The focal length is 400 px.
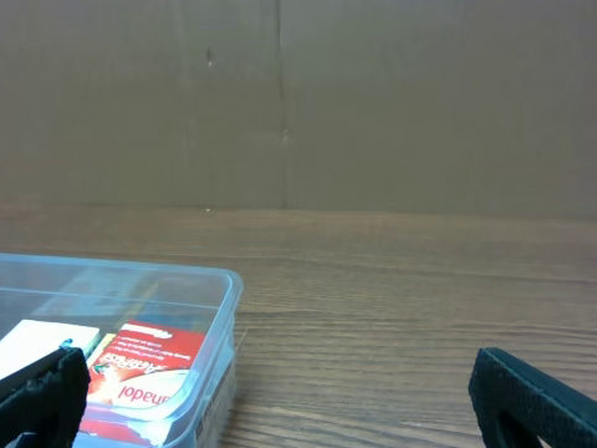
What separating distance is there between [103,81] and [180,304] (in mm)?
435

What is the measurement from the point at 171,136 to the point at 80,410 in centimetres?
57.1

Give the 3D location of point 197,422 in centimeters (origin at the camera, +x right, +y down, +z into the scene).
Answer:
(-5.8, 11.3, 22.6)

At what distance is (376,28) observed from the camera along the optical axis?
20.20 inches

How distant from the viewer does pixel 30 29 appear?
56.1cm

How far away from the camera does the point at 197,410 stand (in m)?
0.221

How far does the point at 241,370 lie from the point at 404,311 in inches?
6.81

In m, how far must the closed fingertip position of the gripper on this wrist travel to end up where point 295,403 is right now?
0.240

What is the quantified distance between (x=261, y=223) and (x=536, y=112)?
39.7 centimetres

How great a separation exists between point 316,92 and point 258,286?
281 millimetres

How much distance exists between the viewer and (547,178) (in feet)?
1.884

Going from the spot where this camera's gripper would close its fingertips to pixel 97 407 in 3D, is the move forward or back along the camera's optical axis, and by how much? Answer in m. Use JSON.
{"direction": "forward", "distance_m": 0.098}

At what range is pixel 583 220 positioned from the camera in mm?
586

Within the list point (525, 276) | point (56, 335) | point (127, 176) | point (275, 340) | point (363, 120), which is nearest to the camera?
point (56, 335)

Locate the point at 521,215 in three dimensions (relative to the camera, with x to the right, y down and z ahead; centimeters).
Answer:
(32.3, -1.2, 60.3)

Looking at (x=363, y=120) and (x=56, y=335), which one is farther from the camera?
(x=363, y=120)

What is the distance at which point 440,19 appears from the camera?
50.2cm

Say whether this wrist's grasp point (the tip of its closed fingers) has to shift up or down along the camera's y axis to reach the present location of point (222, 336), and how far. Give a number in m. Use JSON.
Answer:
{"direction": "down", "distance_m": 0.036}

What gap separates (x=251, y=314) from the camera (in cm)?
41.1

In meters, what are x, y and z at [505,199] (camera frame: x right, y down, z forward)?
(0.296, -0.035, 0.595)

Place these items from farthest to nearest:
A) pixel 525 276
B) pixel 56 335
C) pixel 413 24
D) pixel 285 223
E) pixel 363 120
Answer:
pixel 285 223, pixel 363 120, pixel 413 24, pixel 525 276, pixel 56 335

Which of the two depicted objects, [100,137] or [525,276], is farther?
[100,137]

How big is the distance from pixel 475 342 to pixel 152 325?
28.0cm

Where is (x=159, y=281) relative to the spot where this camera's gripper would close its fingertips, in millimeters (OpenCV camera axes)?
(-102, 11, 213)

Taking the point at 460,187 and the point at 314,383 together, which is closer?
the point at 314,383

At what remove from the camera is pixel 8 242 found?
0.569 m

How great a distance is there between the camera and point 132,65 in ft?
1.866
